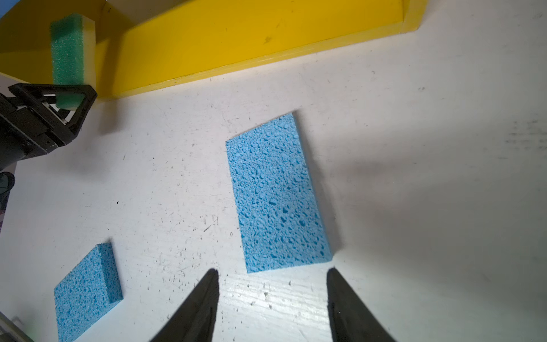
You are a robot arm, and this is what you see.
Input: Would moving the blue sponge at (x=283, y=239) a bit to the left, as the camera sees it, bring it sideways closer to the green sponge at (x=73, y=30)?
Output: yes
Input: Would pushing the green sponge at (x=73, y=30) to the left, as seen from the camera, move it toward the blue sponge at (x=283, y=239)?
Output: no
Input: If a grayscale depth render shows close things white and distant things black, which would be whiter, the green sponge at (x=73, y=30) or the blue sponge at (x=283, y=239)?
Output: the blue sponge
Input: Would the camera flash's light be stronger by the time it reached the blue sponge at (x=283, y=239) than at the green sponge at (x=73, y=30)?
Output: yes
